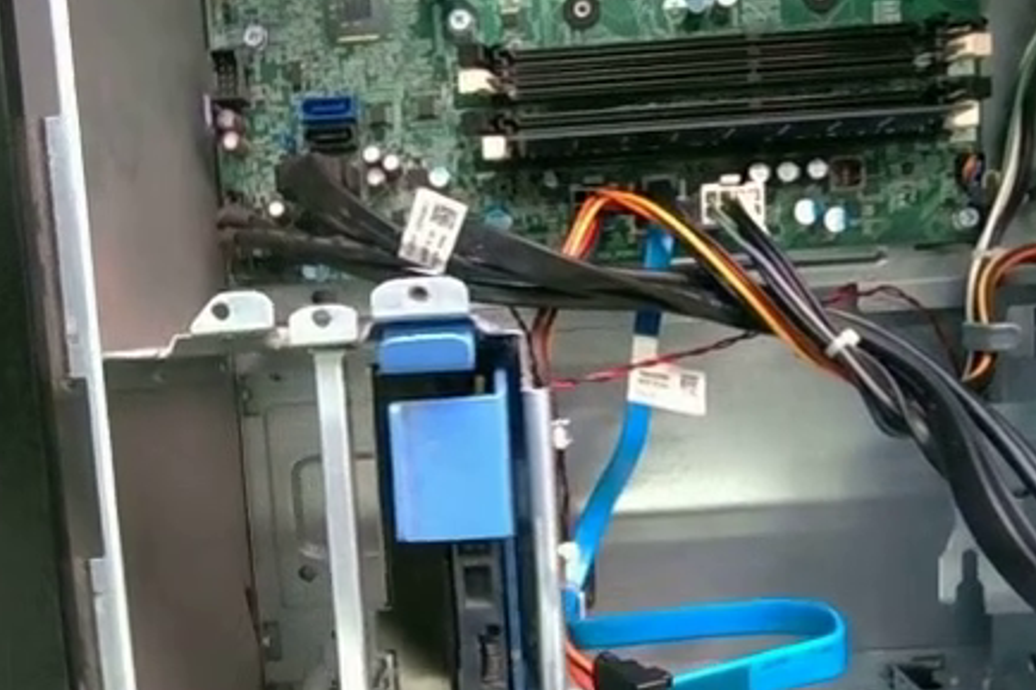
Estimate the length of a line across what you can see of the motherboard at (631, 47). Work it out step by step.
True span ≈ 23.8 cm
Endpoints: (211, 47), (987, 47)
Span in the image = 987 - 211 = 776 px
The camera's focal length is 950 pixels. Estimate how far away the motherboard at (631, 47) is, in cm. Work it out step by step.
Depth = focal length · true span / span in the image = 950 · 23.8 / 776 = 29.1 cm
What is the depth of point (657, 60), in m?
0.292
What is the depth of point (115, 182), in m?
0.232
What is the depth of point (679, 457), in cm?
33.0
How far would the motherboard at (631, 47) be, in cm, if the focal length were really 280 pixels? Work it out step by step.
Depth = focal length · true span / span in the image = 280 · 23.8 / 776 = 8.6 cm
